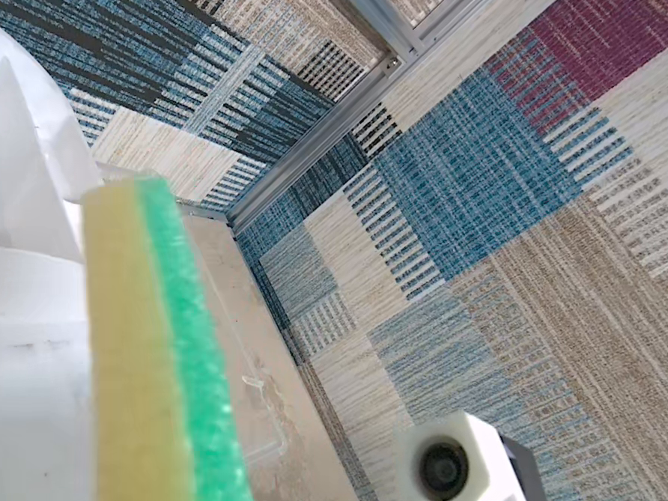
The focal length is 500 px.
How far from the camera would you say pixel <648, 171> is in cm? Answer in a sentence.
Answer: Along the camera's viewing axis, pixel <648, 171> is 69.6 centimeters out.
I'd like to know the distance between pixel <375, 46> and pixel <638, 94>. Measure in cm. Answer in a sentence.
Answer: Pixel <375, 46> and pixel <638, 94> sit about 32.3 centimeters from each other.
which is deeper pixel <375, 46> or pixel <105, 152>
Answer in a sentence.
Answer: Given pixel <375, 46> and pixel <105, 152>, the farther one from the lens is pixel <375, 46>.
In terms of depth, which comes first from the camera: pixel <388, 456> or pixel <588, 448>? Answer in a sentence.
Answer: Of the two, pixel <388, 456> and pixel <588, 448>, the one nearest the camera is pixel <588, 448>.
How far back from the lens is pixel <638, 94> in cm? Answer in a sentence.
Answer: The distance from the camera to pixel <638, 94> is 70.7 centimeters.
In this picture, how far from the camera is pixel <533, 330> in cm? Answer in a sentence.
Answer: From the lens, pixel <533, 330> is about 73.0 centimeters away.
Work out how far pixel <648, 171> is from pixel <533, 330>. Measure in cm. Answer in a sentence.
Answer: The real-world distance between pixel <648, 171> and pixel <533, 330> is approximately 21.0 centimeters.
